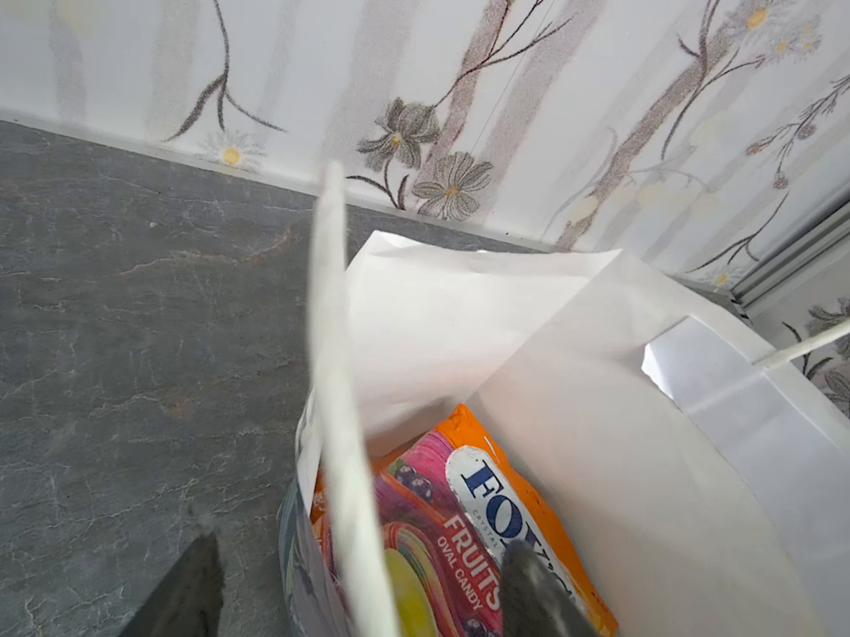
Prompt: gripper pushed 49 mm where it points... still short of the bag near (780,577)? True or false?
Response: true

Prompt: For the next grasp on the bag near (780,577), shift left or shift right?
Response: right

